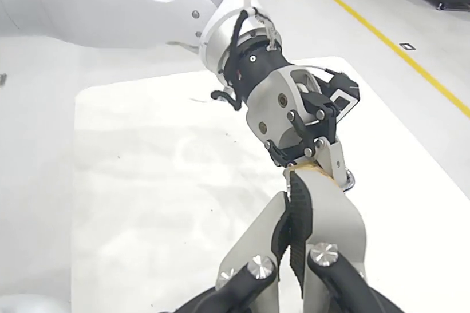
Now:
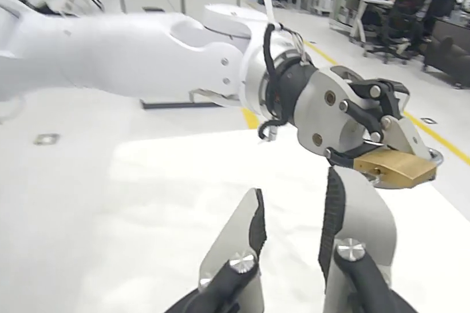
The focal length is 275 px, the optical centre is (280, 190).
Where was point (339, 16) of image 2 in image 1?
out of view
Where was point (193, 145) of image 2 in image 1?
[162, 87]
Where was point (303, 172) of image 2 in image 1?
hidden
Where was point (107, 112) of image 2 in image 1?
[57, 44]
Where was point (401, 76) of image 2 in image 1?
out of view
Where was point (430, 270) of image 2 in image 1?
[396, 206]
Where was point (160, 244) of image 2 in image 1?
[143, 196]
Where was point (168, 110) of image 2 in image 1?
hidden
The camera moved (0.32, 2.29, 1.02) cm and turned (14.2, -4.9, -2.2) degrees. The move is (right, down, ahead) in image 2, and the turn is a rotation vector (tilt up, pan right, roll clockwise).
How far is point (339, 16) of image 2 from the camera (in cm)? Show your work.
Match in image 1: out of view, so can't triangulate
Depth ≈ 501.6 cm
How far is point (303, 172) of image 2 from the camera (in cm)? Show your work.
Match in image 1: hidden, so can't triangulate
Depth ≈ 55.1 cm
